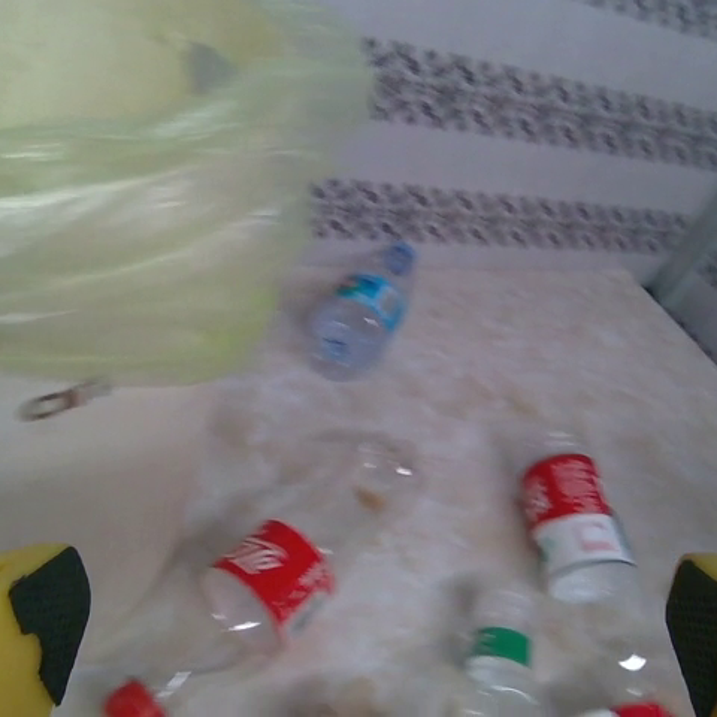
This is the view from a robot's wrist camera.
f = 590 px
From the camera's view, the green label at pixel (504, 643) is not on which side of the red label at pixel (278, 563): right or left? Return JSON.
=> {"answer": "left"}
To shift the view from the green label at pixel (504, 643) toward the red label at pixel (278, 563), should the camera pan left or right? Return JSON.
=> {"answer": "left"}
